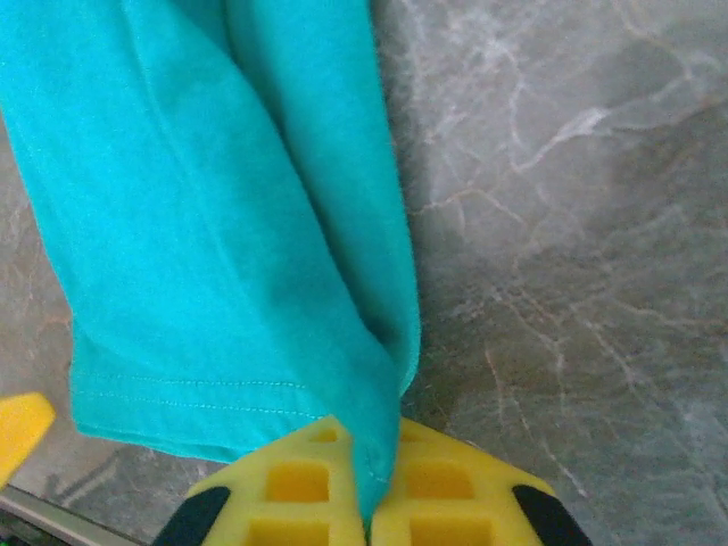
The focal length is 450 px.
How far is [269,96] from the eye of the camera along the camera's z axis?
84 mm

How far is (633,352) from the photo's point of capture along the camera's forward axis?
2.73 inches

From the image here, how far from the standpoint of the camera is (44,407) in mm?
213

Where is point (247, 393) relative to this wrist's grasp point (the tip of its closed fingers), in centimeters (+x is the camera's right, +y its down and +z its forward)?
(-3.1, -0.4, 2.0)

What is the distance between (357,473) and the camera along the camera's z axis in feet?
0.222

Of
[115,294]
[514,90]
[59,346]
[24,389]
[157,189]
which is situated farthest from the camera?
[24,389]

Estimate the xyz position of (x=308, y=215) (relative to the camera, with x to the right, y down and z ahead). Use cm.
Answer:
(-1.1, -1.0, 8.4)

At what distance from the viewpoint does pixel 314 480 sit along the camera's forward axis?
0.071 metres

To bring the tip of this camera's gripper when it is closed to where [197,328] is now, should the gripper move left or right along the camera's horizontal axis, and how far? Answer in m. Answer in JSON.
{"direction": "left", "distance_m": 0.046}

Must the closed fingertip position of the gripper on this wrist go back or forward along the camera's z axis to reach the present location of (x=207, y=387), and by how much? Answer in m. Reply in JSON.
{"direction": "forward", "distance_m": 0.028}

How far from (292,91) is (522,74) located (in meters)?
0.039

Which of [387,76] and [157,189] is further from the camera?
[157,189]

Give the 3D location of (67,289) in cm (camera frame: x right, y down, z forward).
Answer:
(-10.4, 0.7, 15.3)

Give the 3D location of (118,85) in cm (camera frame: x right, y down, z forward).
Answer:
(-6.1, -4.5, 10.7)

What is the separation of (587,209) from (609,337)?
2.1 cm

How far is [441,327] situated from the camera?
0.087 meters

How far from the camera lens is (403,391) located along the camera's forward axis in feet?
0.300

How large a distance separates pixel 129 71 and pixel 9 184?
0.120m

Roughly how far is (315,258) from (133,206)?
0.065 m

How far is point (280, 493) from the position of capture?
70 millimetres

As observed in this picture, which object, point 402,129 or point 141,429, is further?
point 141,429

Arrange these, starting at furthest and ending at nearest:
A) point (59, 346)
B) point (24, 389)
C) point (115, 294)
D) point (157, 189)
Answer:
point (24, 389), point (59, 346), point (115, 294), point (157, 189)

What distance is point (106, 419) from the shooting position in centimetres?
15.0

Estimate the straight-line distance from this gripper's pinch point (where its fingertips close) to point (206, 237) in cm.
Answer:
5.9

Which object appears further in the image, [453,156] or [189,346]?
[189,346]
